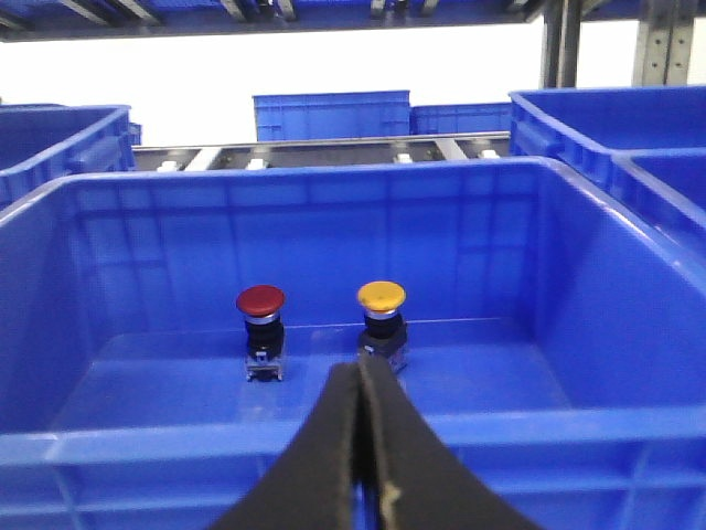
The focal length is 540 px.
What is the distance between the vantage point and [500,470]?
0.644 feet

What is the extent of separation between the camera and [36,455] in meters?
0.18

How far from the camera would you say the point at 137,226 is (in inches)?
18.89

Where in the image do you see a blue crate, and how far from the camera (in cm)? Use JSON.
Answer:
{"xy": [618, 426], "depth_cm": 18.5}

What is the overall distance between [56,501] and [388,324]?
28.0 cm

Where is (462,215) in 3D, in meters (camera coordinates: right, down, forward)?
(0.101, -0.033, 0.483)

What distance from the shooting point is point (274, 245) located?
490 millimetres

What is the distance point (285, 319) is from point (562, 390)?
0.25 metres

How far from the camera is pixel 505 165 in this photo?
1.525ft

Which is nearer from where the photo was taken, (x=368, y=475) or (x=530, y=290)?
(x=368, y=475)

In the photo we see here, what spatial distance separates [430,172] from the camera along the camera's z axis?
0.47 m

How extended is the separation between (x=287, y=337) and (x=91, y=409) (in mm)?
173

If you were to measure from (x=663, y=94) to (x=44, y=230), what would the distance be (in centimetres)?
77.1

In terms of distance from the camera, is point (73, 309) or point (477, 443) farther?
point (73, 309)

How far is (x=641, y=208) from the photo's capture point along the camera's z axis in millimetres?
410

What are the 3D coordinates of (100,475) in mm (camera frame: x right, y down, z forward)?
(-87, 78, 192)

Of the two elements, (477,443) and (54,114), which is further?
(54,114)

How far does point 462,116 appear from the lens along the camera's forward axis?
1794 millimetres

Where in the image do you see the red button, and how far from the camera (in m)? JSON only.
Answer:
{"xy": [263, 301], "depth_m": 0.435}
